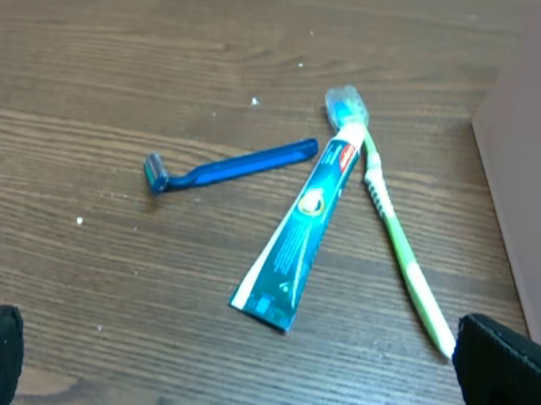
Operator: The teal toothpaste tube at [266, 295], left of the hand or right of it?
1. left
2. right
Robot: 2
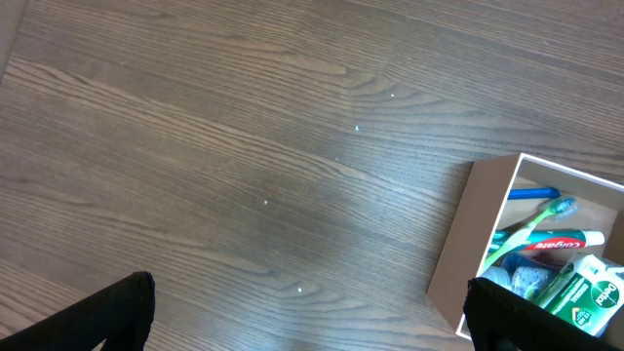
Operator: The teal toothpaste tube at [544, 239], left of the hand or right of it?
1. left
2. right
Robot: 2
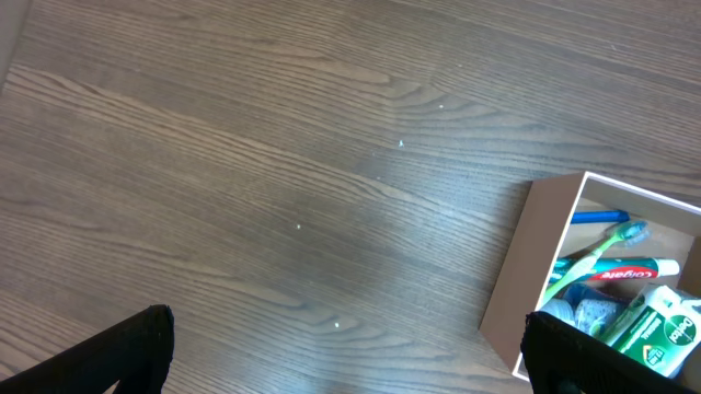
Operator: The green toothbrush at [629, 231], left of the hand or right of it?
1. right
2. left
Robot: 1
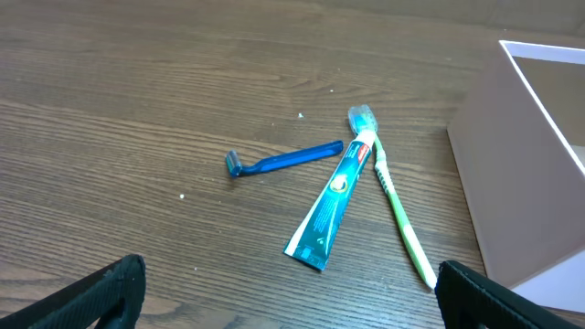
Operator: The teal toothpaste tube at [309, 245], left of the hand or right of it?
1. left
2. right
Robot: 2
